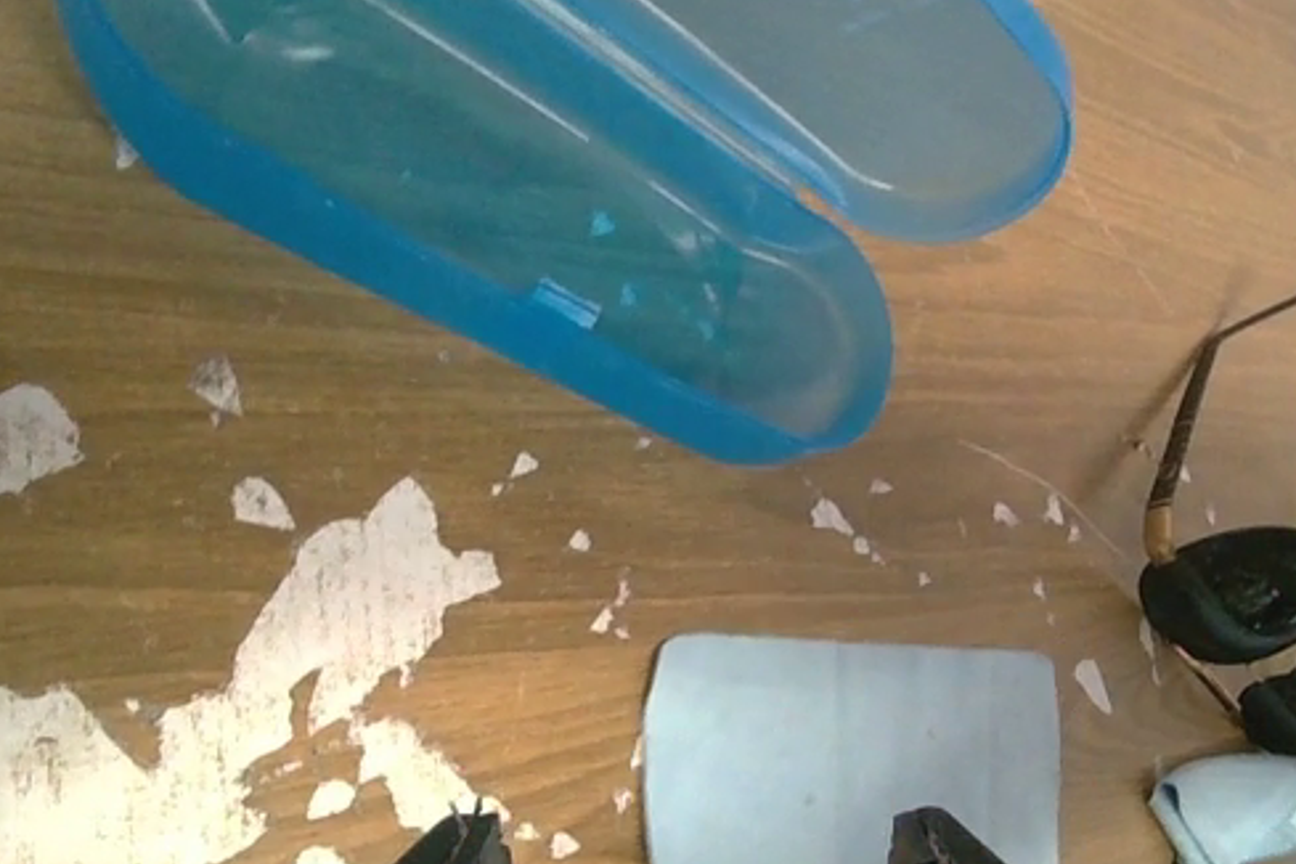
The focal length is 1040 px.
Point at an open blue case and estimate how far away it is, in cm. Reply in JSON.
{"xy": [565, 125], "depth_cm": 20.3}
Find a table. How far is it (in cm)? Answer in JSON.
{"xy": [1093, 231], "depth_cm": 32.4}
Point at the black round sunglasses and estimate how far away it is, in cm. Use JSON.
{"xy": [1244, 594], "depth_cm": 30.2}
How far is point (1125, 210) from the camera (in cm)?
33.8
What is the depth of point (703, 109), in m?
0.203
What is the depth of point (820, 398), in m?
0.229
